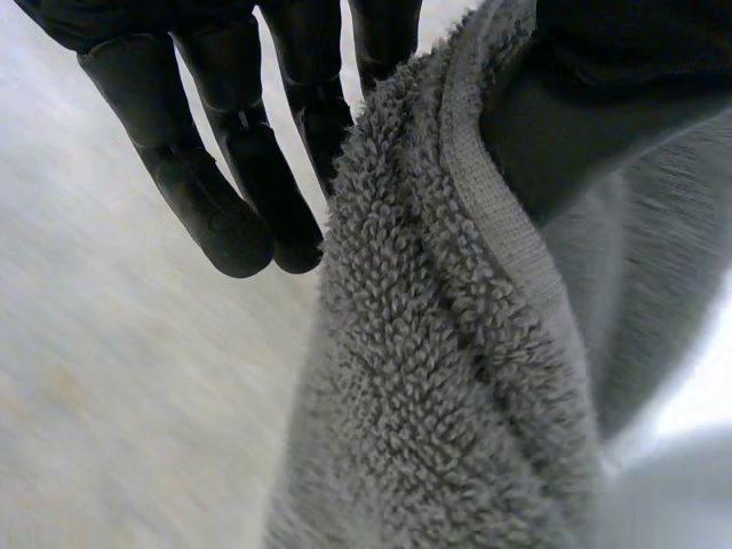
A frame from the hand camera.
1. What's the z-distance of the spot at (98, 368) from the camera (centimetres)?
49.9
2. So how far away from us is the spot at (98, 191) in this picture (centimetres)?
55.1
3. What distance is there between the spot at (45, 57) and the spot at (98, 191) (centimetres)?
19.9
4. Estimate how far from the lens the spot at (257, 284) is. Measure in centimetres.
58.2
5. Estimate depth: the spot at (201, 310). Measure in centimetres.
55.1
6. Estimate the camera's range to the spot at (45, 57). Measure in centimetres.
57.6
